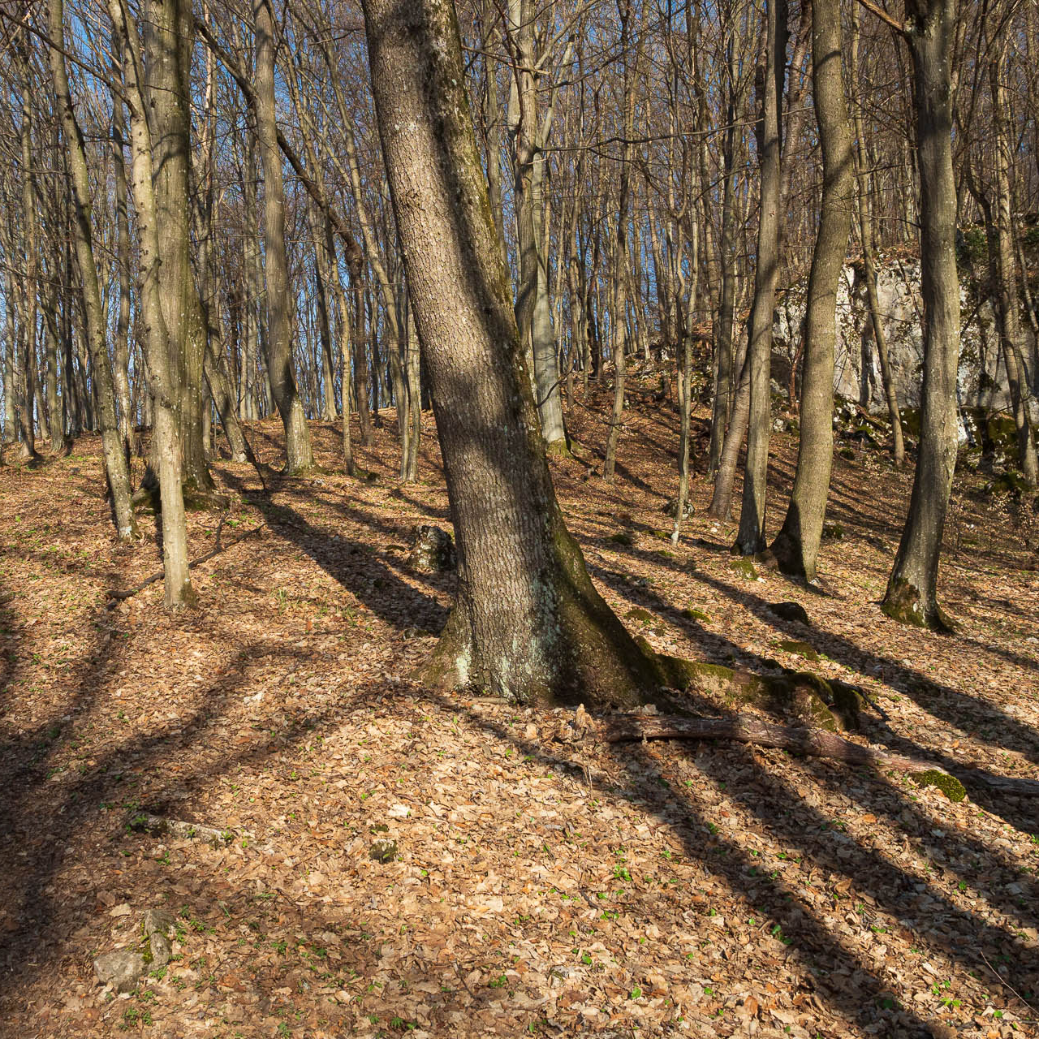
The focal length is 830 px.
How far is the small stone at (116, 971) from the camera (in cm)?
342.0
